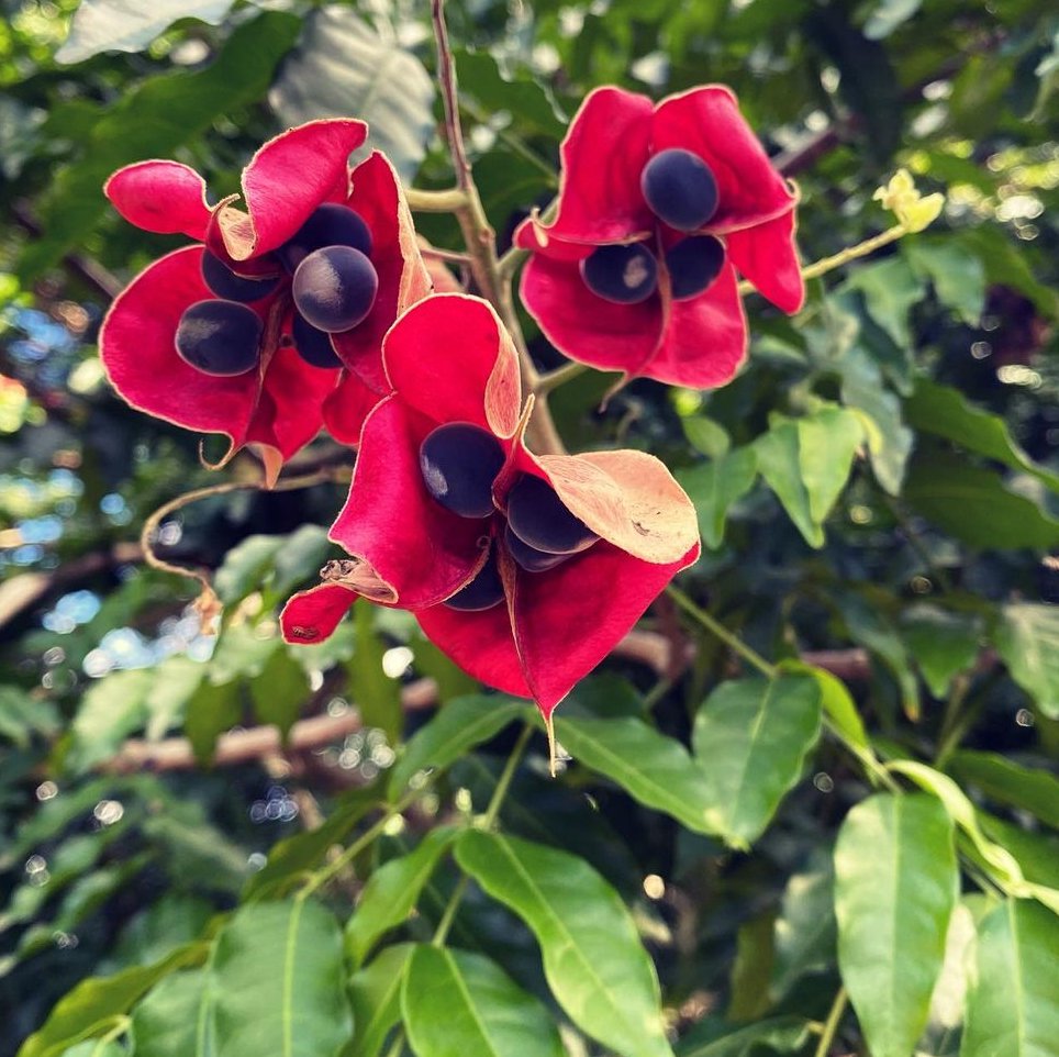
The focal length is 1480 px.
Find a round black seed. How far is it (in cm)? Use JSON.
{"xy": [461, 467], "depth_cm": 15.6}
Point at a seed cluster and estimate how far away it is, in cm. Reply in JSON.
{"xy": [312, 288], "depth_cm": 16.7}
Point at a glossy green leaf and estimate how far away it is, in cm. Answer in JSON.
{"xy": [156, 128], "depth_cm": 23.1}
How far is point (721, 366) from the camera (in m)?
0.209
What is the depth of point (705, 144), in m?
0.200
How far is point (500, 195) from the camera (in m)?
0.254
